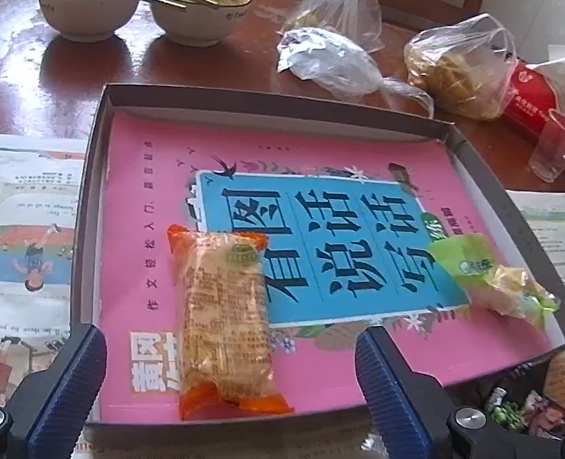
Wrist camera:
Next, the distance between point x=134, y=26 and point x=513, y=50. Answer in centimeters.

47.6 centimetres

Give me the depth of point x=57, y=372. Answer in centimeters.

8.4 centimetres

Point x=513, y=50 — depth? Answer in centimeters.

46.8 centimetres

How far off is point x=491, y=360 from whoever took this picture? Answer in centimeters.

23.3 centimetres

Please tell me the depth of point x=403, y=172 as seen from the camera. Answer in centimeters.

33.8 centimetres

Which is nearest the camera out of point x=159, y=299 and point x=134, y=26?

Point x=159, y=299

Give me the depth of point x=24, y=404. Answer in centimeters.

7.2 centimetres

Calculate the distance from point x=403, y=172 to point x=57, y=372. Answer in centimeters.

30.5 centimetres

